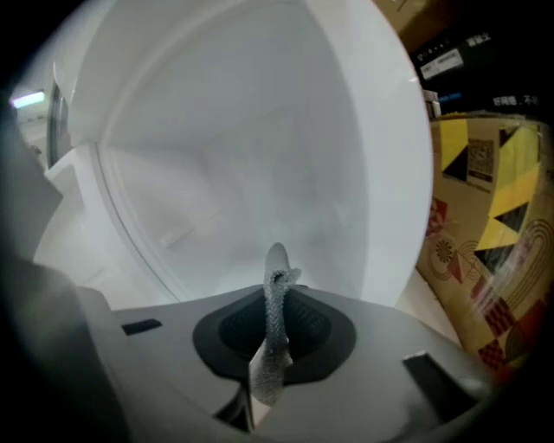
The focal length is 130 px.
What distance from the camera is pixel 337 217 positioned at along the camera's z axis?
224 millimetres

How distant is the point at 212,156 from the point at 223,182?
0.181 ft

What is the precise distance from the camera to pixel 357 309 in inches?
2.30

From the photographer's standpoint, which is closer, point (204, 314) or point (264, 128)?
point (204, 314)

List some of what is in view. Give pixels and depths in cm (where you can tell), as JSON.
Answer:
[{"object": "grey mesh cloth", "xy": [273, 337]}, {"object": "white cabinet", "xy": [242, 173], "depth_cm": 22.3}]

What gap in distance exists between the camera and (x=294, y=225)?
0.245 m

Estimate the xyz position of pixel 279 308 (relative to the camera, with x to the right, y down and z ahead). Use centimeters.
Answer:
(0.1, 6.6, 8.7)

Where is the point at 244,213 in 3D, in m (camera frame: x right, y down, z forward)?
(-0.066, -0.014, 0.255)

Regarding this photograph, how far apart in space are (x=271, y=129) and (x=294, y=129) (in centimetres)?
3.7

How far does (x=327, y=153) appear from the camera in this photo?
186mm

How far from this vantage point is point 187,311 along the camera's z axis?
0.175 ft

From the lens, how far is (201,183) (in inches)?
9.36

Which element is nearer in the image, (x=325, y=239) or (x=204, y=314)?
(x=204, y=314)

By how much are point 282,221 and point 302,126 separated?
165 mm

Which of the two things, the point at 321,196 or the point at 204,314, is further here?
the point at 321,196

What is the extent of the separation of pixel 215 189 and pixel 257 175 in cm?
9.6

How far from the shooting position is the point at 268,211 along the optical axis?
0.245 metres

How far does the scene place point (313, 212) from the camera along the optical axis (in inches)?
9.09
